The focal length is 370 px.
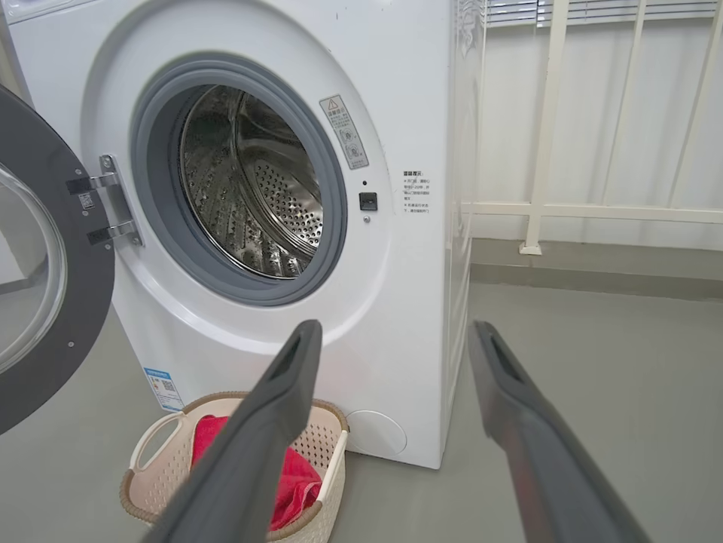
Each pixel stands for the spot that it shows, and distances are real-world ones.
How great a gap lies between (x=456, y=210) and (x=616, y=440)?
1.769ft

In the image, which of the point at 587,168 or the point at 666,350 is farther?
the point at 587,168

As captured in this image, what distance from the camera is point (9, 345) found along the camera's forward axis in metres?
0.47

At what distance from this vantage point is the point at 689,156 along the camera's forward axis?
103.7 centimetres

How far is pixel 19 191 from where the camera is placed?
46.7cm

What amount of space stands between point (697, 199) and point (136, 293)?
1541 millimetres

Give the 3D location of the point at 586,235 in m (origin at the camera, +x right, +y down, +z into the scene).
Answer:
(0.816, -0.131, 1.307)

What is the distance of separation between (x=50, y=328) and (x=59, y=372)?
0.214 feet

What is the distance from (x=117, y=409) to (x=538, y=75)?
1456 mm

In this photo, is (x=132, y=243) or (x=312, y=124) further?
(x=132, y=243)

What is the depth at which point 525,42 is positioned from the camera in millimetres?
1118

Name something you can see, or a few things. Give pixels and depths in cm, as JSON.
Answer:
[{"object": "white railing", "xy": [549, 151], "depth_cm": 113.6}, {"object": "open door", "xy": [81, 301], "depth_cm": 53.9}]

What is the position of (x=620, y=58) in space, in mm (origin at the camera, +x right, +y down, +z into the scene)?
(749, -618, 1050)

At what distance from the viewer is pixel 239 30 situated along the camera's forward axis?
16.92 inches

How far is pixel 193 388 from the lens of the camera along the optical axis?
2.308 feet

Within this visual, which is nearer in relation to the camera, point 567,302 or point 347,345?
point 347,345

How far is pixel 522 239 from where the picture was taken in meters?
1.34

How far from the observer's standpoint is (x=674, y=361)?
80.3 centimetres
